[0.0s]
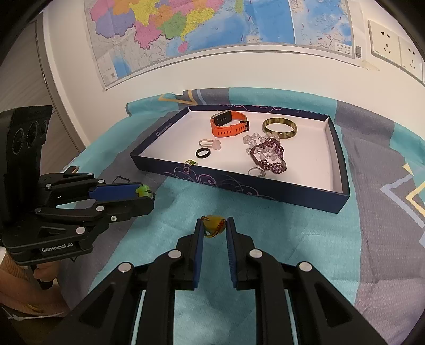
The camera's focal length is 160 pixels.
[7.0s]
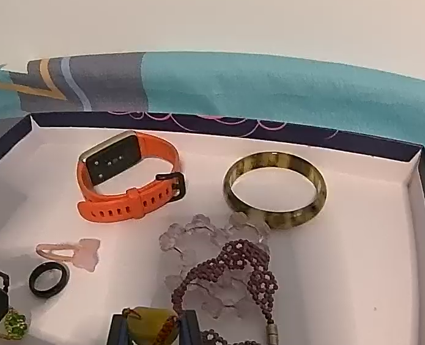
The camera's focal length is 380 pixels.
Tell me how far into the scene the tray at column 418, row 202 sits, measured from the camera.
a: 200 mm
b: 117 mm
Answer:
a
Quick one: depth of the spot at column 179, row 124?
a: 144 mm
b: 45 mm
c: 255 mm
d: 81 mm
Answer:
c
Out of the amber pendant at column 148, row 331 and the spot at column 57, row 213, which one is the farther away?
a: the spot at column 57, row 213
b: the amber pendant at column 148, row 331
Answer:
a
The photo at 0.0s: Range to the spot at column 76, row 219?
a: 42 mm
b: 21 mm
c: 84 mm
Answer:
c
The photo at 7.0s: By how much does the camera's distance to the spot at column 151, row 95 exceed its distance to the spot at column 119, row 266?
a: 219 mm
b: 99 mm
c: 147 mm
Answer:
c
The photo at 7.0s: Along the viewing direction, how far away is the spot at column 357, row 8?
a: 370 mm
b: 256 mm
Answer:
b
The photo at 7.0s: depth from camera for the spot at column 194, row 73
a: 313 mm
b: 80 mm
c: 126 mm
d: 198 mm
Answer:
a
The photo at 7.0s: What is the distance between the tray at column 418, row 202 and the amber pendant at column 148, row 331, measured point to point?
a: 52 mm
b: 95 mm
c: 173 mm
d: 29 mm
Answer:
c
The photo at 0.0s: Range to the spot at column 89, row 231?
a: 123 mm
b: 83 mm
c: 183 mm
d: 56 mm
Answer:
b
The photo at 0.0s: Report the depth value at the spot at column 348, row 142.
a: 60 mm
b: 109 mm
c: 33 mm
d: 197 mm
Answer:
d
